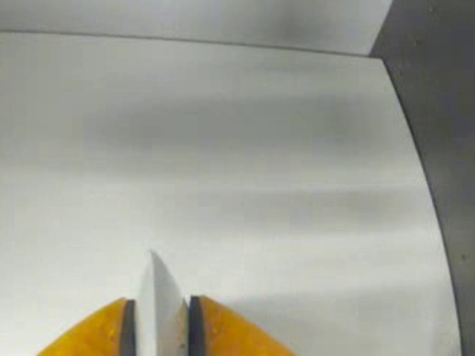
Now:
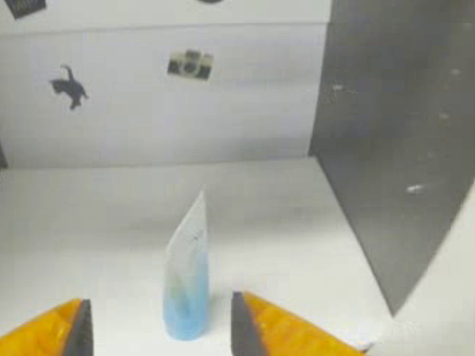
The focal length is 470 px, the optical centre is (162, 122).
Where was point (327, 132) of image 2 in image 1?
[407, 30]
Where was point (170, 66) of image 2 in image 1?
out of view
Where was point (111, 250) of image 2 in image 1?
[86, 168]
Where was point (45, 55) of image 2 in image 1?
out of view
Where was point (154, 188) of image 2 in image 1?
[155, 75]
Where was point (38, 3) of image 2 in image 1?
out of view
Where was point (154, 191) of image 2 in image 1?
[154, 79]
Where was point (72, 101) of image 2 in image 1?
out of view
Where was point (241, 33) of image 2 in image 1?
out of view
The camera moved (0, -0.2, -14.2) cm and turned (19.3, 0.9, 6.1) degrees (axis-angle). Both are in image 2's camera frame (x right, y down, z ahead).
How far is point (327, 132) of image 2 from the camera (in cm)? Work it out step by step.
In image 1: (407, 30)
Lens distortion: too large to triangulate
Estimated depth ≈ 45.5 cm
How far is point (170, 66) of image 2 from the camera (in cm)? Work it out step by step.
In image 1: out of view, so can't triangulate
Estimated depth ≈ 46.8 cm
